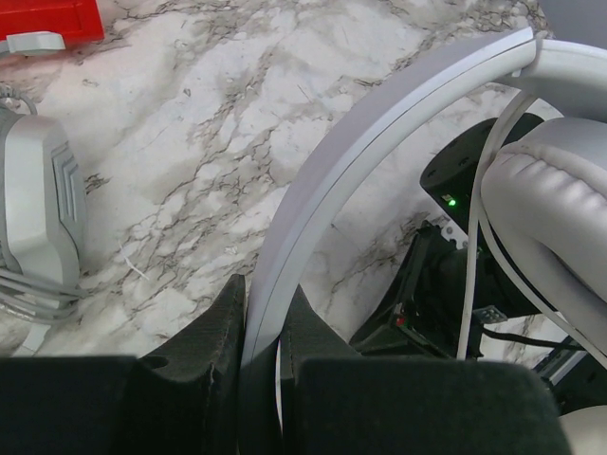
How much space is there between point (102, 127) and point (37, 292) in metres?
0.154

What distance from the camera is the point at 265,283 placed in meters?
0.090

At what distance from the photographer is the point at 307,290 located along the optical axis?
376 millimetres

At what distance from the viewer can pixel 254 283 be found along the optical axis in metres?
0.098

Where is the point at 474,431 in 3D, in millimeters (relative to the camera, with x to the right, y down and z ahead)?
(13, 15, 31)

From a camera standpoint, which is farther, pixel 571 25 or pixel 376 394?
pixel 571 25

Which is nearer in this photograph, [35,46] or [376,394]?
[376,394]

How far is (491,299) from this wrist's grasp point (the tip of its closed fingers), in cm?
18.8

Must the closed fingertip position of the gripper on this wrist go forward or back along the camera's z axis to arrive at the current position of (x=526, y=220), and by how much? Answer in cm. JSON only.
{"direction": "back", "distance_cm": 3.2}

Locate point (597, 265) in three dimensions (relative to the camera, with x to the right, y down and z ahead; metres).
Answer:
(0.071, 0.009, 0.101)

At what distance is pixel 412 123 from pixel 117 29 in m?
0.353

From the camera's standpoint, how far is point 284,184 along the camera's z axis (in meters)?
0.382

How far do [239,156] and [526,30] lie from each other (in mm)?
305

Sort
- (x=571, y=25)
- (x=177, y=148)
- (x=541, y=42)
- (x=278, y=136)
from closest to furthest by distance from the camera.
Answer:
(x=541, y=42) → (x=177, y=148) → (x=278, y=136) → (x=571, y=25)

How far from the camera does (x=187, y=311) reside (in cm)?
33.8

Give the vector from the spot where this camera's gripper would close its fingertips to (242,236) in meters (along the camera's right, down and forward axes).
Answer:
(-0.041, -0.013, 0.214)

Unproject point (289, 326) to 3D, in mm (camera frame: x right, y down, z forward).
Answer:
(-3, 23, 94)

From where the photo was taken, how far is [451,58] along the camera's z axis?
87mm

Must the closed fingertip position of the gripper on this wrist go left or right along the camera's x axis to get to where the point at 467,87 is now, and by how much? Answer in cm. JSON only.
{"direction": "right", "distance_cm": 4.7}

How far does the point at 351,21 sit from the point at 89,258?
34.4 cm

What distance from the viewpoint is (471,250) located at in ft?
0.842

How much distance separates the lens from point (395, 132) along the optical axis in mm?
85

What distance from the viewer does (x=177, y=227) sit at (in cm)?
34.4

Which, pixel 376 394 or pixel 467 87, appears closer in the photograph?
pixel 376 394

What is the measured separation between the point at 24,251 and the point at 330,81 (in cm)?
30.8

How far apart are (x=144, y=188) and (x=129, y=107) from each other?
2.78 inches

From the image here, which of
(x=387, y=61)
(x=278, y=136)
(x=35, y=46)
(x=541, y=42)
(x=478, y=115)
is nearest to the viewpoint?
(x=541, y=42)
